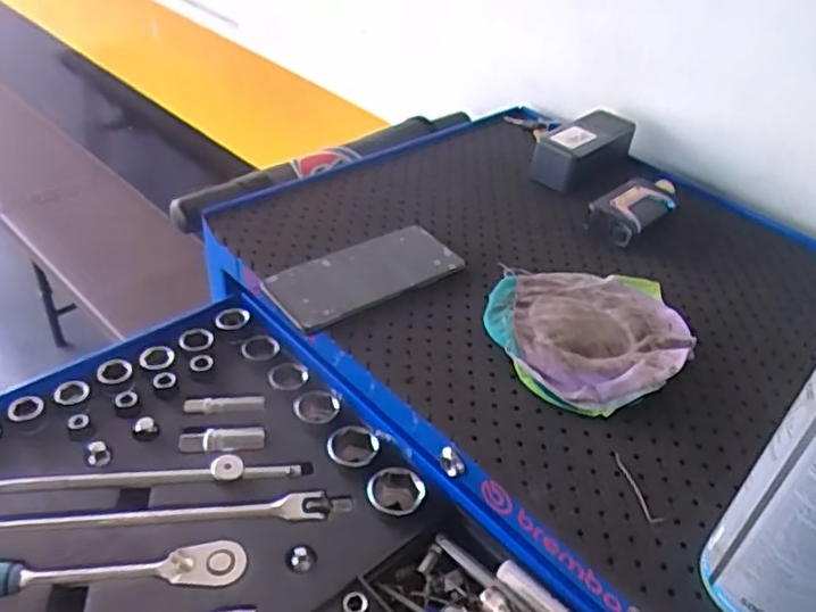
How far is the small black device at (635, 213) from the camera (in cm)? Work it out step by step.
Edge pixels: (596, 235), (667, 180)
True size ≈ 8.9 cm
Apparent size = √((667 - 596)² + (235 - 180)²) = 90 px
Focal length ≈ 690 px
Depth = focal length × true size / apparent size = 690 × 8.9 / 90 = 68.2 cm
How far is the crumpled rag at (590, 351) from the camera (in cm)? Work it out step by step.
Edge pixels: (482, 324), (697, 340)
True size ≈ 16.8 cm
Apparent size = √((697 - 482)² + (340 - 324)²) = 216 px
Depth = focal length × true size / apparent size = 690 × 16.8 / 216 = 53.7 cm
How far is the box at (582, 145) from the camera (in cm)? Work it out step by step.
Edge pixels: (532, 179), (625, 118)
True size ≈ 12.0 cm
Apparent size = √((625 - 532)² + (179 - 118)²) = 111 px
Depth = focal length × true size / apparent size = 690 × 12.0 / 111 = 74.6 cm
